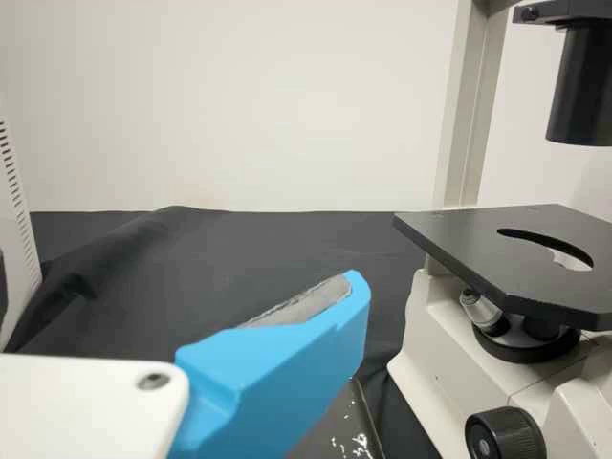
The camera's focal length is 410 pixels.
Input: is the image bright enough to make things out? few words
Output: Yes, well lit
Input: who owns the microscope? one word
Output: Unknown
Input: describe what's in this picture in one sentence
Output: A blue gripper finger with a grey pad and a white body is in the foreground, with a white and black microscope on the right and black cloth behind, against a plain pale wall.
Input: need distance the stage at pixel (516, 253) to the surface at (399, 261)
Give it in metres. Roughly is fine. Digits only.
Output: 0.48
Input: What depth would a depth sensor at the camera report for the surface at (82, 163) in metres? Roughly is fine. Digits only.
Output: 1.06
